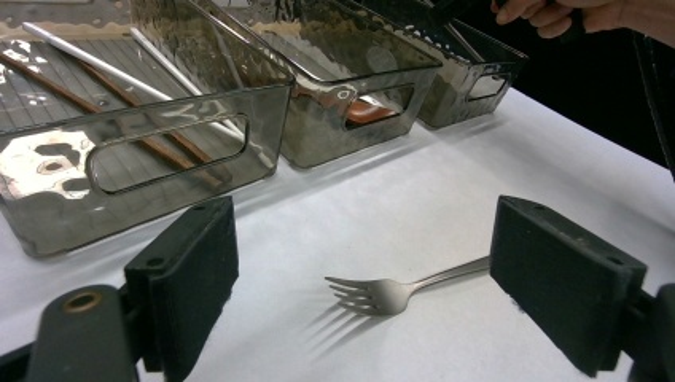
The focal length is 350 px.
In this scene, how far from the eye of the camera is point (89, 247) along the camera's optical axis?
181mm

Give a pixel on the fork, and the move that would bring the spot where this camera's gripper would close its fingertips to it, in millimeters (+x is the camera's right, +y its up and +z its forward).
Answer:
(382, 293), offset (17, -52, 88)

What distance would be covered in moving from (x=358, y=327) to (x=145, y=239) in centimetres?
12.8

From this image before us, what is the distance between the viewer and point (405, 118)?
326mm

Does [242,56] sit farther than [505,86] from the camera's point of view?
No

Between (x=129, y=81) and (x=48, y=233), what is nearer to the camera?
(x=48, y=233)

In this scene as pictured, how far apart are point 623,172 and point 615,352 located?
47.2 cm

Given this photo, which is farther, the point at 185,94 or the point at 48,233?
the point at 185,94

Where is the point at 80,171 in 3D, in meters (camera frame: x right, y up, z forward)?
(-0.114, 0.009, 0.152)

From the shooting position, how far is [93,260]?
0.176 metres

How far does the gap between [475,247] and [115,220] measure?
0.770ft

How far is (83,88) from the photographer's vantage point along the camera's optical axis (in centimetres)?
27.3

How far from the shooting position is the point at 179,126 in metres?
0.172

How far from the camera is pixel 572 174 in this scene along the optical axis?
38.8 cm

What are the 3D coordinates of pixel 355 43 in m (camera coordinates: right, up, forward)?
(0.021, 0.169, 0.395)

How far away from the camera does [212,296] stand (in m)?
0.082

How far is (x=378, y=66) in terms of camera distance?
14.73 inches

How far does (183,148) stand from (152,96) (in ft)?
0.242
